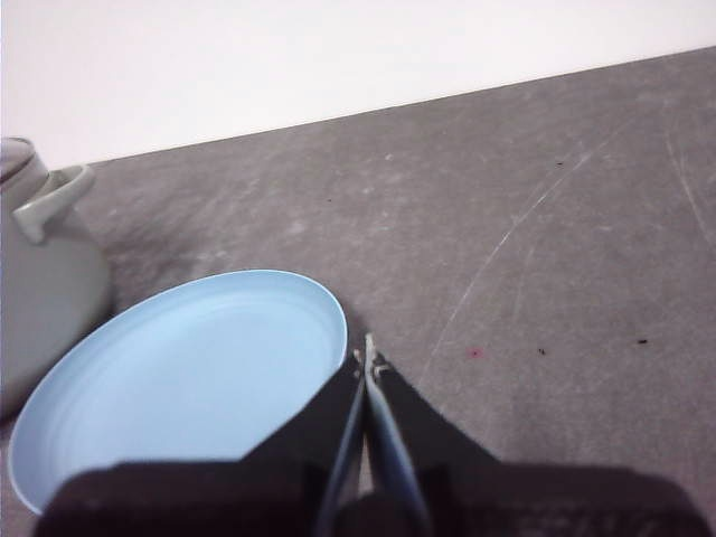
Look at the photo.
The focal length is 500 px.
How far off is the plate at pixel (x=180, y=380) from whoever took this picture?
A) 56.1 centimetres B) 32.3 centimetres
B
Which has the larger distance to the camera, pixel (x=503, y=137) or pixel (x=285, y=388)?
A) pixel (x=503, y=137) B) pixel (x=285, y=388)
A
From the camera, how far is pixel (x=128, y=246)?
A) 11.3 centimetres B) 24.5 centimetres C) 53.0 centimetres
C
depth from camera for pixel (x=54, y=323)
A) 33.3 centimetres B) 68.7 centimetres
A
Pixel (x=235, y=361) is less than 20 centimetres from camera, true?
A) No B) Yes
A
